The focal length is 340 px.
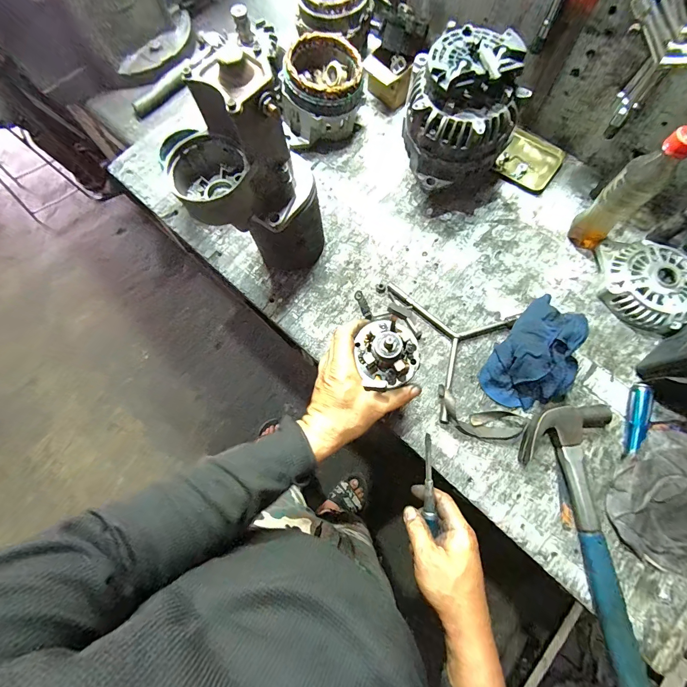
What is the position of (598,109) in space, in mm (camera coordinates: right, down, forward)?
(400, -367, 528)

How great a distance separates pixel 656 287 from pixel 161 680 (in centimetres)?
69.2

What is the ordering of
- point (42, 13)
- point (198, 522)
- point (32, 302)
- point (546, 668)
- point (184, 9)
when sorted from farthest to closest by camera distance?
1. point (32, 302)
2. point (546, 668)
3. point (184, 9)
4. point (42, 13)
5. point (198, 522)

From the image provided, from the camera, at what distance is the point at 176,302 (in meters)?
1.490

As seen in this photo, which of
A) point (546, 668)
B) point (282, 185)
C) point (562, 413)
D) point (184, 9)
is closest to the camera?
point (282, 185)

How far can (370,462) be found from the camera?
1.275 meters

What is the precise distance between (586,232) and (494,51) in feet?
0.976

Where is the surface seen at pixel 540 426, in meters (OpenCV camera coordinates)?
(0.264, 0.112, 0.453)

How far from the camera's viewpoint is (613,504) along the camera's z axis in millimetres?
444

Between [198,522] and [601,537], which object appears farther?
[601,537]

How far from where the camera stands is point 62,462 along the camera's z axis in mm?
1328

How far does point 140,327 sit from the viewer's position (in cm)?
144.1

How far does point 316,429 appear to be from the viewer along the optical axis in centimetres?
37.8

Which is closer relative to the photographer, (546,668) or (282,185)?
(282,185)

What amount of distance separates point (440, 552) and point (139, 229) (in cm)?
179.0

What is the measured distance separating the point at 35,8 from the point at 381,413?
908mm

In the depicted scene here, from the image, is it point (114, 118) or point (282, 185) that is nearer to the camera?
point (282, 185)

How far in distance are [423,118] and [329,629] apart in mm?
583

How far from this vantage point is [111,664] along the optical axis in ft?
0.591

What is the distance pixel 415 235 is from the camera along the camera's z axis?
0.573 metres

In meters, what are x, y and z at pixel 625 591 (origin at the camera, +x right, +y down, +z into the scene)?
(0.355, 0.313, 0.424)

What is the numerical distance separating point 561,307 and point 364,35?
2.013 feet

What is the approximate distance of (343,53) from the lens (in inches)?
22.56
